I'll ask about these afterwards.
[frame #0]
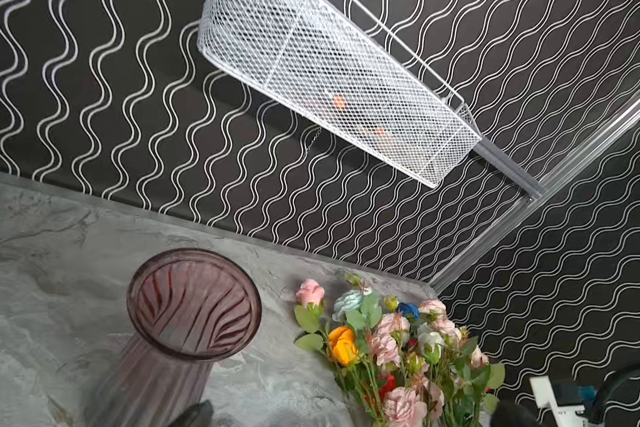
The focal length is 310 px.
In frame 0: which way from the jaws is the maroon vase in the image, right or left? Left
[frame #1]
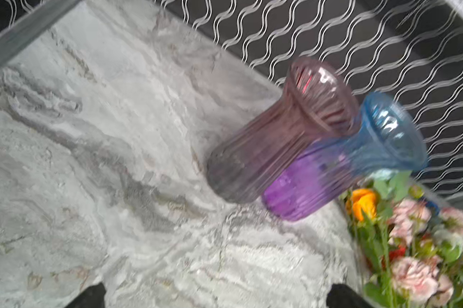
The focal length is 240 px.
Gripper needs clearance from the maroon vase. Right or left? Left
